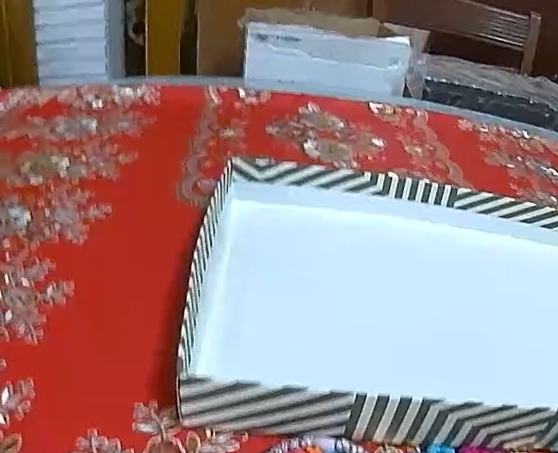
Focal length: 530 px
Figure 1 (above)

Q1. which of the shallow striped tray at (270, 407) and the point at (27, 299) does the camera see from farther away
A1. point at (27, 299)

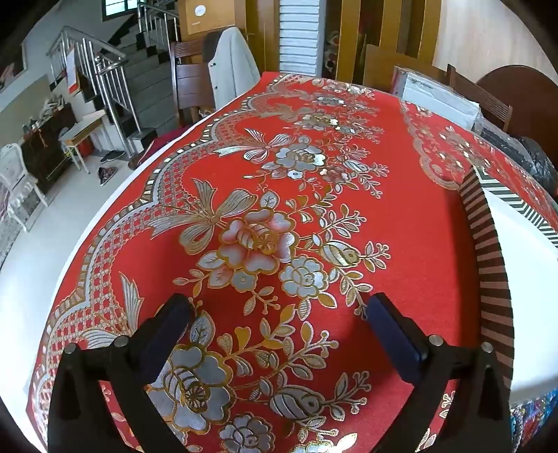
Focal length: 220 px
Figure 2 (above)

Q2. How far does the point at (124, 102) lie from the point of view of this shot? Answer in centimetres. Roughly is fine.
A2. 131

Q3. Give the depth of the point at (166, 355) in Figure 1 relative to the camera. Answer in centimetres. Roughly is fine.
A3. 28

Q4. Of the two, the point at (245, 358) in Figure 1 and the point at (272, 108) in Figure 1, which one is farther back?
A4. point at (272, 108) in Figure 1

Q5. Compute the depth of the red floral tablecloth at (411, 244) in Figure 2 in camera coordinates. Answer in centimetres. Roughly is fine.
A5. 14

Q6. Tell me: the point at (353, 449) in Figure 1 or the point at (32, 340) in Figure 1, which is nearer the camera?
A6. point at (353, 449) in Figure 1

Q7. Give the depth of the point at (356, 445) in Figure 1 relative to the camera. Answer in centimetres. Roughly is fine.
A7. 23

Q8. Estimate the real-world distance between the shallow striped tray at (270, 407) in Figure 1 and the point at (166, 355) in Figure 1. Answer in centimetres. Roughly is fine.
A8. 8

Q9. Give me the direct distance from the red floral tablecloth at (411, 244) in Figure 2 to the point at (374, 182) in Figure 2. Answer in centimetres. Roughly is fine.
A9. 7

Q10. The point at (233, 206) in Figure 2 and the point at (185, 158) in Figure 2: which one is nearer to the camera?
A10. point at (233, 206) in Figure 2

